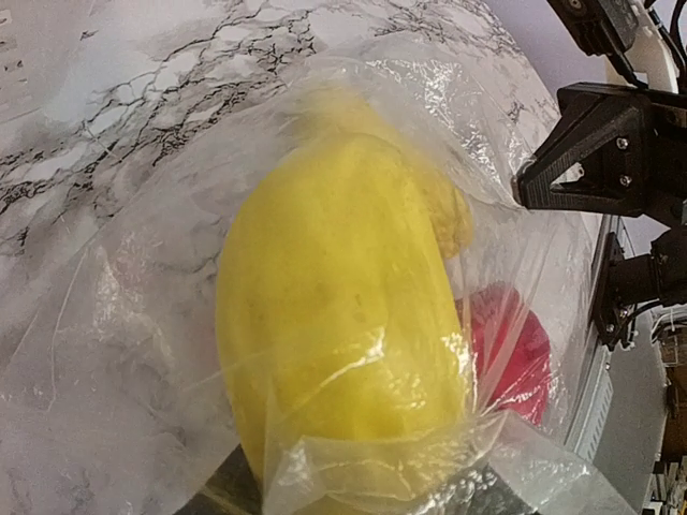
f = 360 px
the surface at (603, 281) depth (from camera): 380 millimetres
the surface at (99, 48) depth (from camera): 132 millimetres
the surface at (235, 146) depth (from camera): 164 millimetres
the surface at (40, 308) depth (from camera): 103 millimetres
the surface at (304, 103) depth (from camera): 192 millimetres
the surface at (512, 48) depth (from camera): 432 millimetres
